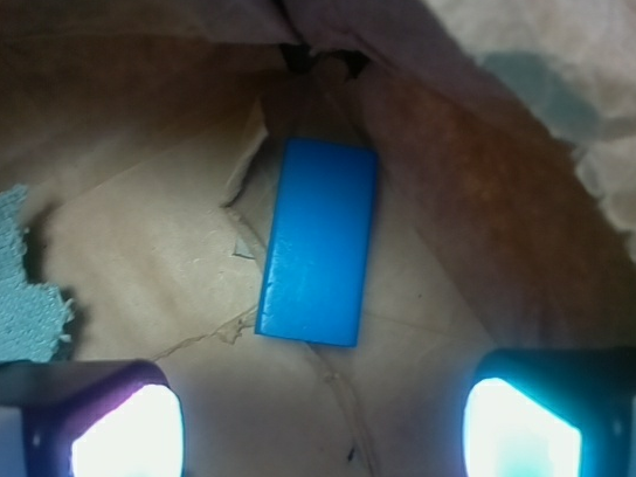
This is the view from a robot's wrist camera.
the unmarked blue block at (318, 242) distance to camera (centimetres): 11.6
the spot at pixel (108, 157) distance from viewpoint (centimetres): 13.0
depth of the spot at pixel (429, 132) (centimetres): 12.6
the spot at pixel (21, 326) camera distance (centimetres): 11.0
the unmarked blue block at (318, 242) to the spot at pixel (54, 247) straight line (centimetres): 8.9
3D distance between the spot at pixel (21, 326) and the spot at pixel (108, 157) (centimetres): 6.1
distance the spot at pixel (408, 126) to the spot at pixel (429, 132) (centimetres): 0.7
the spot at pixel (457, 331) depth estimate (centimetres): 13.1
